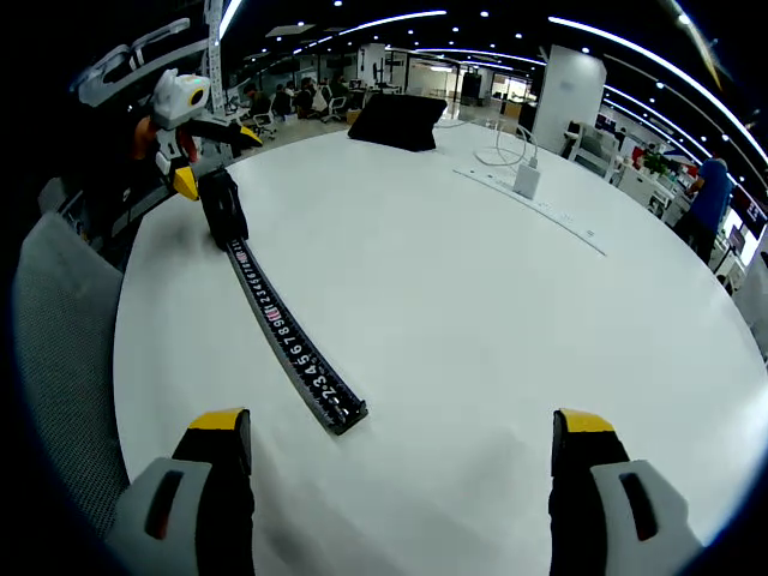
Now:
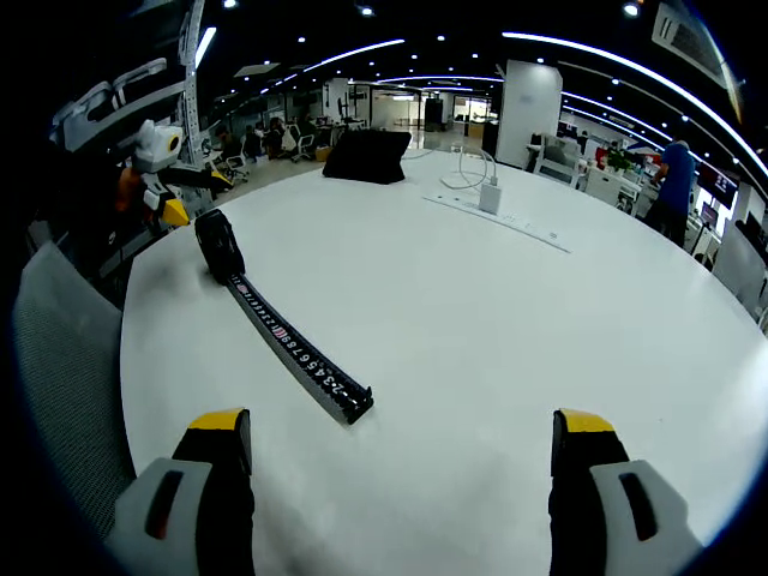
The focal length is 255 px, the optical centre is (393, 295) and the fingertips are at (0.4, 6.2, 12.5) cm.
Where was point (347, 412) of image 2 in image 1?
[335, 425]
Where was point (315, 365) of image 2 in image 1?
[306, 360]
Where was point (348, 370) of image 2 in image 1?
[341, 372]
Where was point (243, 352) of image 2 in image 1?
[233, 331]
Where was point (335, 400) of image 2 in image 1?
[324, 408]
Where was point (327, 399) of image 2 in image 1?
[315, 404]
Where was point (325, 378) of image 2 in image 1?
[316, 378]
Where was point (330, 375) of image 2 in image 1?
[322, 374]
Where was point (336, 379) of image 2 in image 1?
[328, 381]
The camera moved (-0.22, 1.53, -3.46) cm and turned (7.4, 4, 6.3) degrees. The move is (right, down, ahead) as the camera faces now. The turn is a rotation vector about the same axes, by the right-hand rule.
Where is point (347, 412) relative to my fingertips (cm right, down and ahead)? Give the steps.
In image 1: (335, 425)
Lens distortion: noticeable, but triangulation still works here
Corrected for the turn = (335, 425) rotated by (-7.4, -4, -6.3) degrees = (328, 480)
Shift in y = 480 − 412 = 68 px
Pixels from centre = 480 − 295 = 185 px
Depth = (focal length × move down − pixels from centre × move ahead) ÷ shift = (255 × 1.53 − 185 × (-3.46)) ÷ 68 = (390.15 − (-640.1)) ÷ 68 = 1030.25 ÷ 68 = 15.2 cm
Right of the camera ≈ -3.0 cm
Down from the camera ≈ 7.5 cm
Offset = (right, down, depth) − fingertips = (-3.0, 7.5, 15.2) − (0.4, 6.2, 12.5) = (-3.4, 1.3, 2.7) cm
Between the fingers? no
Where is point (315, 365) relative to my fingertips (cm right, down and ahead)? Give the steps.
In image 1: (306, 360)
Lens distortion: small
Corrected for the turn = (306, 360) rotated by (-7.4, -4, -6.3) degrees = (291, 410)
Shift in y = 410 − 365 = 45 px
Pixels from centre = 410 − 295 = 115 px
Depth = (focal length × move down − pixels from centre × move ahead) ÷ shift = (255 × 1.53 − 115 × (-3.46)) ÷ 45 = (390.15 − (-397.9)) ÷ 45 = 788.05 ÷ 45 = 17.5 cm
Right of the camera ≈ -5.7 cm
Down from the camera ≈ 5.1 cm
Offset = (right, down, depth) − fingertips = (-5.7, 5.1, 17.5) − (0.4, 6.2, 12.5) = (-6.1, -1.1, 5.0) cm
Between the fingers? no
